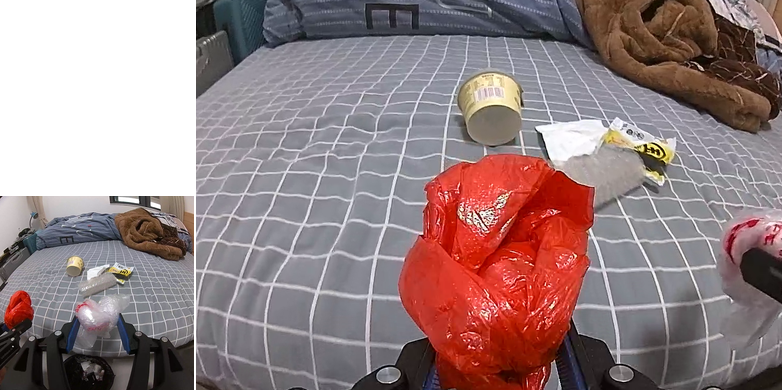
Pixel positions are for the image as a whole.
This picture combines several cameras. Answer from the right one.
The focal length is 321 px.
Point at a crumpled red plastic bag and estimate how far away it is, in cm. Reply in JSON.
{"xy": [496, 284], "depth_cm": 8.5}
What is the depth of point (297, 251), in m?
0.254
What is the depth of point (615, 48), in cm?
66.9
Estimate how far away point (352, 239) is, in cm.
26.2
